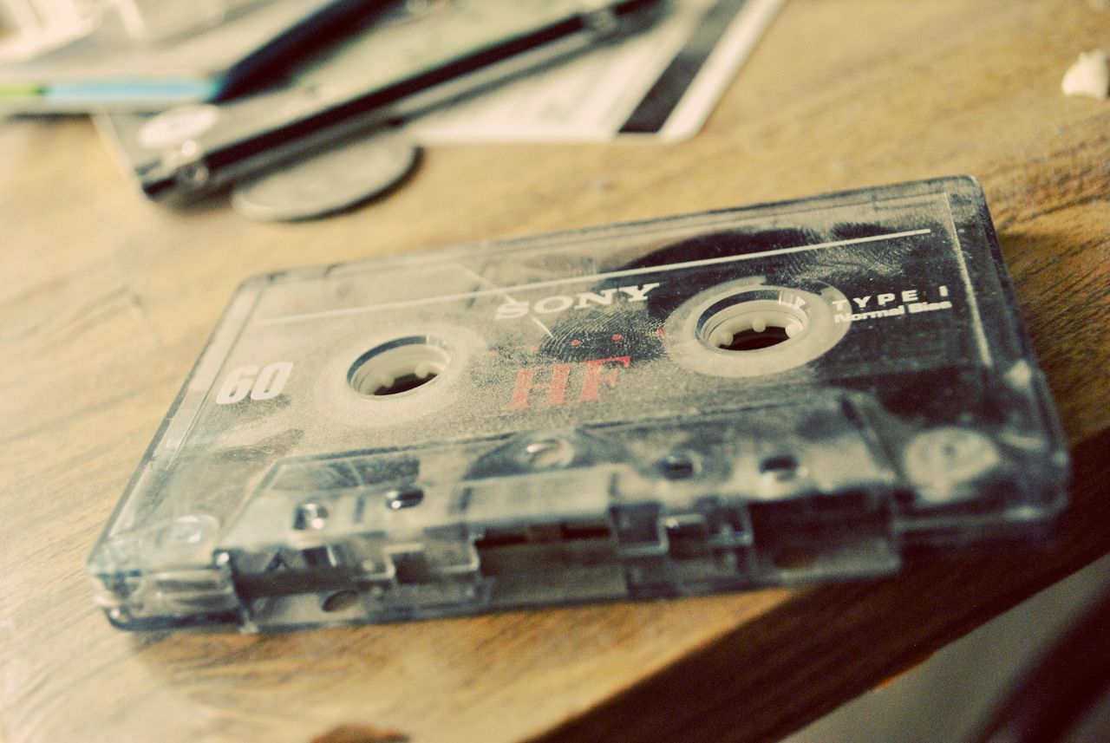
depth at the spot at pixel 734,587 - 14.9 centimetres
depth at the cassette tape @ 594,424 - 16.2 centimetres
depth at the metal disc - 23.0 centimetres
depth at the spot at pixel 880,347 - 16.1 centimetres
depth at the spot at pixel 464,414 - 16.7 centimetres
